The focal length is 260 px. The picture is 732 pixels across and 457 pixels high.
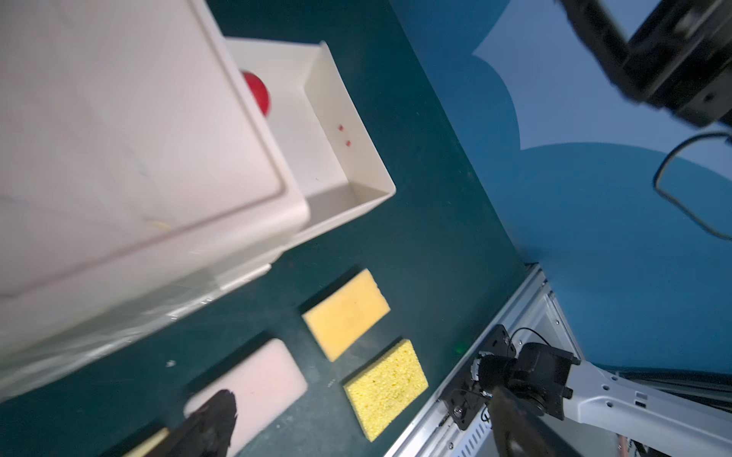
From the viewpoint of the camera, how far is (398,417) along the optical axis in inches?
15.05

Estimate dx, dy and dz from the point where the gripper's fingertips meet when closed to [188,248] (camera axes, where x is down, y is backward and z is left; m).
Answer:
(-0.049, -0.018, 0.076)

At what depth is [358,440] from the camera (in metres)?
0.35

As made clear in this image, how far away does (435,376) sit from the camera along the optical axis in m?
0.42

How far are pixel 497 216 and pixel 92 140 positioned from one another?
2.072ft

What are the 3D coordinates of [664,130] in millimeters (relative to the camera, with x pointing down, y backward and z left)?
(-158, -372, -441)

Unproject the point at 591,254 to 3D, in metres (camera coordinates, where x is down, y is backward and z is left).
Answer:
(0.016, -0.510, -0.459)

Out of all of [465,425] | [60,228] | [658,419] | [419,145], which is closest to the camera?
[60,228]

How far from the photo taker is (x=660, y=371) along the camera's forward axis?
0.52 meters

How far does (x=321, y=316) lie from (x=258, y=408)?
115 mm

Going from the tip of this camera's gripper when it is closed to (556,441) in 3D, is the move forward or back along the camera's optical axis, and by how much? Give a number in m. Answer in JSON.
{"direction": "back", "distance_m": 0.029}

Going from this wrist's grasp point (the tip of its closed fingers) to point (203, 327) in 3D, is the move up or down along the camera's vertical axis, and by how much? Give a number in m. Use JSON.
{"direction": "down", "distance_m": 0.038}

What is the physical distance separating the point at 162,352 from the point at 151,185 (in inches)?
9.51

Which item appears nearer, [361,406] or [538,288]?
[361,406]

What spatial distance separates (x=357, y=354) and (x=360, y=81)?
0.44m

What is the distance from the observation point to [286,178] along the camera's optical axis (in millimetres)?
140

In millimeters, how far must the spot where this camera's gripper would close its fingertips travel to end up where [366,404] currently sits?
295

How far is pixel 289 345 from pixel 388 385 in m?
0.15

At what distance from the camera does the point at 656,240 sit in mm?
434

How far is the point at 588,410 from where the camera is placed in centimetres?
30.6

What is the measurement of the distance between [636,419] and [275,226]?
0.42 meters

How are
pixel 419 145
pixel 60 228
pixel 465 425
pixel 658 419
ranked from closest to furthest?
pixel 60 228 → pixel 658 419 → pixel 465 425 → pixel 419 145

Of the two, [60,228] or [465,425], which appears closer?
[60,228]

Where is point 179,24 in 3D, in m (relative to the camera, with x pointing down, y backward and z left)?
(-0.104, -0.129, 0.091)

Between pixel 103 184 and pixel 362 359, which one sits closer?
pixel 103 184

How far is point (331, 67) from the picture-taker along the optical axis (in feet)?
0.96

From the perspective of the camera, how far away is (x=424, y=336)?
16.83 inches
